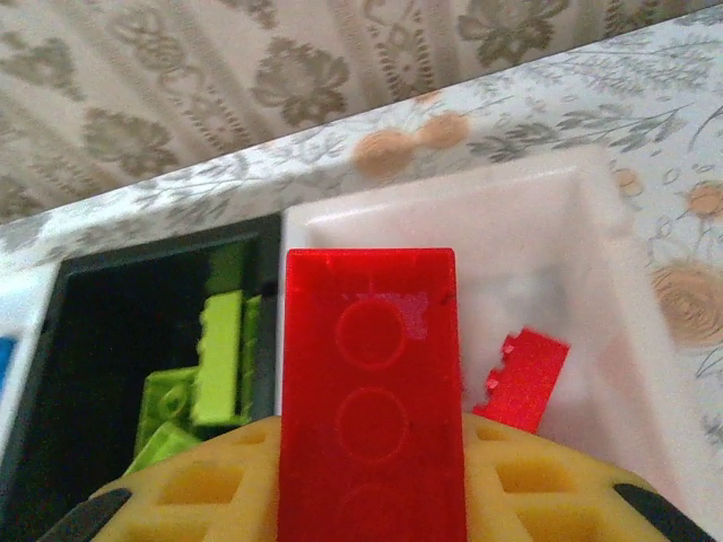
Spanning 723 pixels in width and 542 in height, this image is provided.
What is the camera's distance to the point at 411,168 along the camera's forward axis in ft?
0.88

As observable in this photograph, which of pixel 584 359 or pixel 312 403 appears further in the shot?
pixel 584 359

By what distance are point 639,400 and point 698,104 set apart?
19.1 centimetres

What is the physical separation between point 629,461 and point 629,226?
3.07 inches

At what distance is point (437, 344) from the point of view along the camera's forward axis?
0.253 ft

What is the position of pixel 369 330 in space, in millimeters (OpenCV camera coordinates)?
(1, 11, 79)

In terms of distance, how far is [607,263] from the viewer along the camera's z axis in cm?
13.7

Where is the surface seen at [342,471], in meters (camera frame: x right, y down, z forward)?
(-0.004, 0.034, 0.074)

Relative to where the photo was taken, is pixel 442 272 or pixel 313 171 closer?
pixel 442 272

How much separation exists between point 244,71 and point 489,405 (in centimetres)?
24.9

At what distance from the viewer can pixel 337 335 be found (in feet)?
0.26

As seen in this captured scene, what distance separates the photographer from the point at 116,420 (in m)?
0.21

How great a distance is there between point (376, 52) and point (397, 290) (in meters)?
0.25

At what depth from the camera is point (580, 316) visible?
180mm

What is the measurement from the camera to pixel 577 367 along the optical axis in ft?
0.63

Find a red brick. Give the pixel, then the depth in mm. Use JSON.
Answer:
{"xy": [371, 384], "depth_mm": 76}

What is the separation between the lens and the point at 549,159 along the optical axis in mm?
155

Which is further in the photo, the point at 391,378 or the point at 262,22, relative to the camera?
the point at 262,22
